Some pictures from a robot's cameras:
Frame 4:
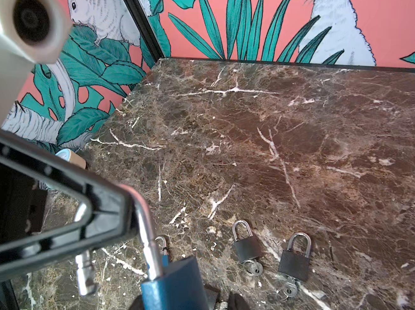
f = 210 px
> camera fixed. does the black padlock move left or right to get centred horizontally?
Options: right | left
left
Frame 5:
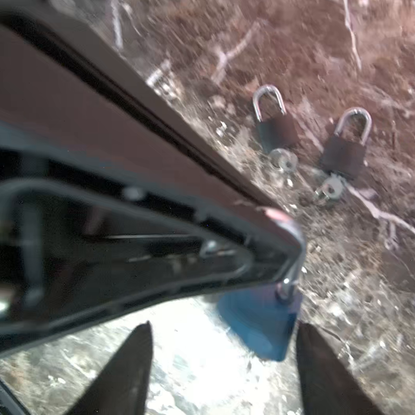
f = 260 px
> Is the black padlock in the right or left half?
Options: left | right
right
